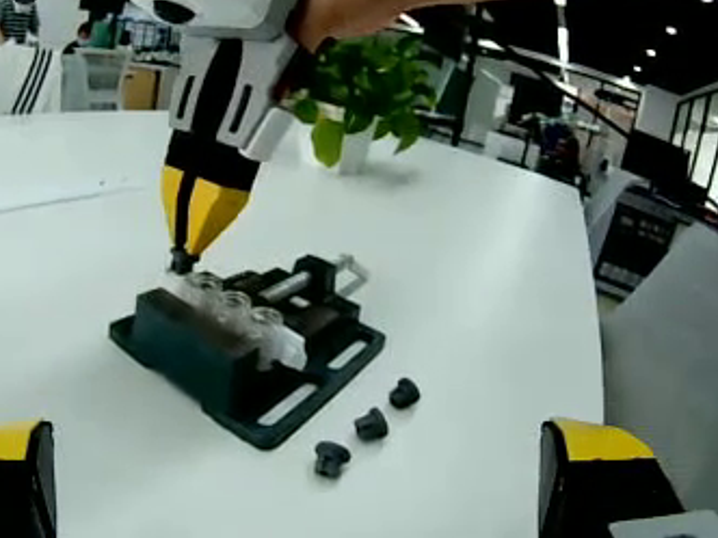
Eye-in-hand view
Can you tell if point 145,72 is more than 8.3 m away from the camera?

nope

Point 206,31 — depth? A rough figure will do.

0.22 m

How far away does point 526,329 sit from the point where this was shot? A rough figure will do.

0.44 m

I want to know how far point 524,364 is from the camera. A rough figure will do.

0.38 m

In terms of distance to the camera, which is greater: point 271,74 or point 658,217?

point 658,217

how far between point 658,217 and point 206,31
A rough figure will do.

3.23 m

